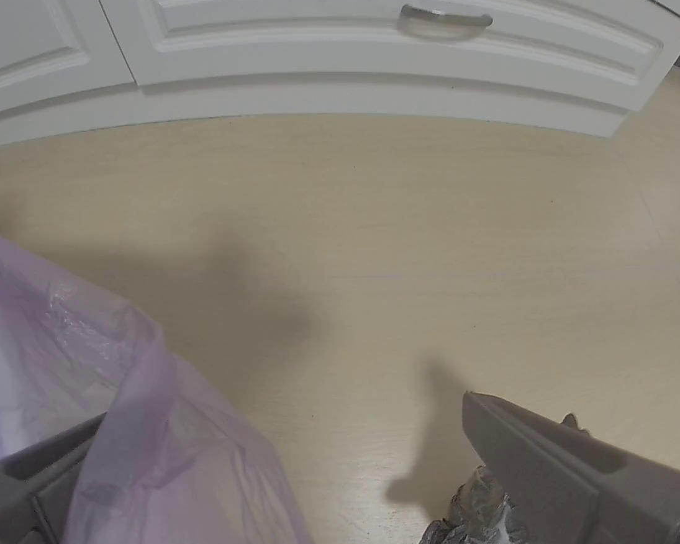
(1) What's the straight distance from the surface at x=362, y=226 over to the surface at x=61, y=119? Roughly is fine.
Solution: roughly 519 millimetres
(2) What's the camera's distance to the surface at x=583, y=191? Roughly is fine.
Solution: roughly 422 millimetres
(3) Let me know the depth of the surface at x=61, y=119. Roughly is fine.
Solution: roughly 377 millimetres
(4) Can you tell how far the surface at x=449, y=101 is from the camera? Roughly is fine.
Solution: roughly 424 millimetres
